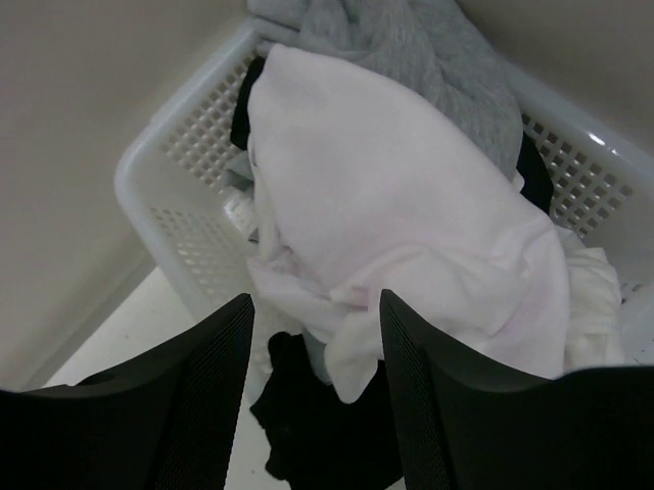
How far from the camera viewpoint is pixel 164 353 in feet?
0.297

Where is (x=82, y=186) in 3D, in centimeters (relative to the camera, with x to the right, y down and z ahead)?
(-20.7, -5.2, 33.4)

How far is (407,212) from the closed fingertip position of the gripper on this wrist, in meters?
0.076

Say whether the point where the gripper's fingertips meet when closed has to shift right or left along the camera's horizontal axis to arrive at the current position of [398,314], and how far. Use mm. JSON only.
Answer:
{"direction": "right", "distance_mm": 25}

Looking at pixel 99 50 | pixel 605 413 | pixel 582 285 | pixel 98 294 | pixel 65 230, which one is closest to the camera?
pixel 605 413

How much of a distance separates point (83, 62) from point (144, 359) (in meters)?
0.264

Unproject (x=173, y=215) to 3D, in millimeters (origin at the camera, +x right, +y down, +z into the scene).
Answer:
(-133, -28, 342)

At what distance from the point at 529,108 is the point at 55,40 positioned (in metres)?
0.298

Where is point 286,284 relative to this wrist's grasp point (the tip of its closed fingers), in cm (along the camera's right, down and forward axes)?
(-2.1, 0.3, 10.4)

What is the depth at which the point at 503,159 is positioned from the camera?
0.695ft

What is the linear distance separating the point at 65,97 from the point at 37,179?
0.235 feet

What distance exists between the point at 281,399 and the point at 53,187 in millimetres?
247

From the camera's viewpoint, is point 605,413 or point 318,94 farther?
point 318,94

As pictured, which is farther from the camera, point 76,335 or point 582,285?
point 76,335

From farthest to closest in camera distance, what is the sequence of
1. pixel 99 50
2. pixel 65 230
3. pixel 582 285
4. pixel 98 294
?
pixel 98 294 → pixel 65 230 → pixel 99 50 → pixel 582 285

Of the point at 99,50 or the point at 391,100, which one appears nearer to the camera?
the point at 391,100

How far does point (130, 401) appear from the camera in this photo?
0.199 ft

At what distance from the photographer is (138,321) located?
430 mm

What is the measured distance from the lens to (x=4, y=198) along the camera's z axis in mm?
297

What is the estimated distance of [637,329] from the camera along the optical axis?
7.91 inches

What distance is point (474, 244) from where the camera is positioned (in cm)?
18.9

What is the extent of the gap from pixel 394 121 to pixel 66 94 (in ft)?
0.751

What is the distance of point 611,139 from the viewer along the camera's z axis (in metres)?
0.221

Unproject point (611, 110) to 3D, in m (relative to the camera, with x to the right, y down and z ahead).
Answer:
(0.152, -0.074, 0.213)

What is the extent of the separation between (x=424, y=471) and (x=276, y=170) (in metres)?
0.177

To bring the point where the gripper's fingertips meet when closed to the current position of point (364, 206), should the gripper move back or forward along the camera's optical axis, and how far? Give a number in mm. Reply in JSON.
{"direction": "forward", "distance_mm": 57}

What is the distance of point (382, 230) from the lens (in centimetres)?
20.2
